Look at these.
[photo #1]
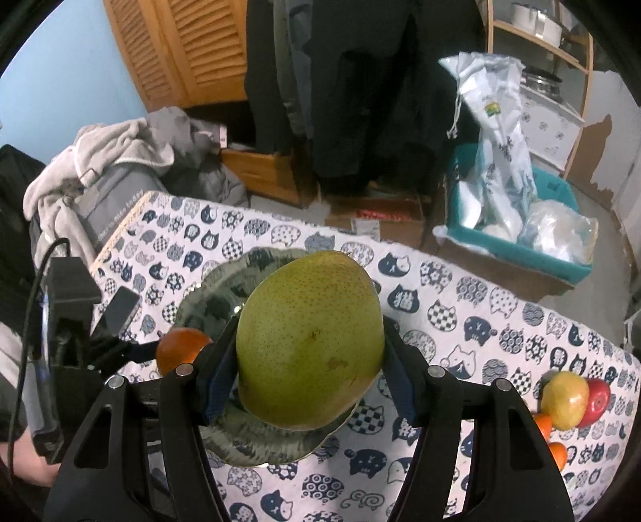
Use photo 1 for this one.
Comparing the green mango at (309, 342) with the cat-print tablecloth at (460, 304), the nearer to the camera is the green mango.
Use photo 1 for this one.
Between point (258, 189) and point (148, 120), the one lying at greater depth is point (258, 189).
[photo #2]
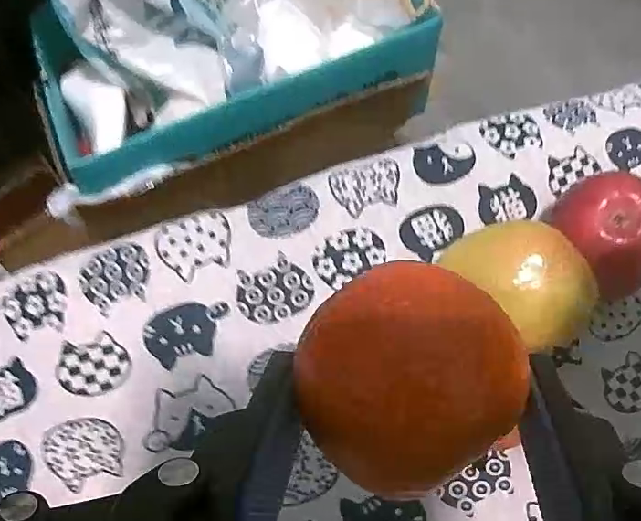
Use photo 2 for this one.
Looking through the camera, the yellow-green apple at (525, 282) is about 25 cm away.
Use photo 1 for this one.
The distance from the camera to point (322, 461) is 18 cm.
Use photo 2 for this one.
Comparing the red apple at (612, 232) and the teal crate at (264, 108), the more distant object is the teal crate.
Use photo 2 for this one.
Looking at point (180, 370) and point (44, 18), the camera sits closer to point (180, 370).
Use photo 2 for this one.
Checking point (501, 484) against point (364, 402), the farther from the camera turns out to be point (501, 484).
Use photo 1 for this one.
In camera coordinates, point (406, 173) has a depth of 53 cm.
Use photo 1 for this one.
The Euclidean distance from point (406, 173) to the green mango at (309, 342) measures 55 cm.
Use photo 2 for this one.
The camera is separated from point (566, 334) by 25 cm.
